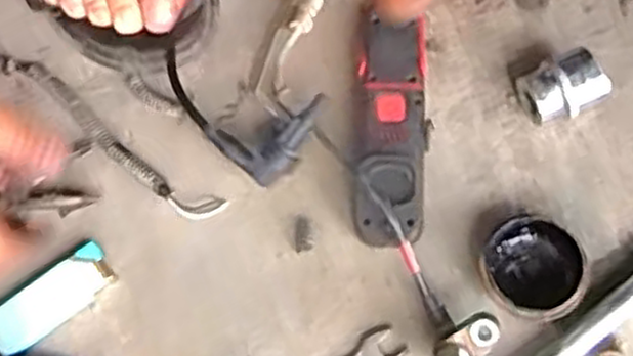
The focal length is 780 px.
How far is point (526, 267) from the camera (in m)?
0.425
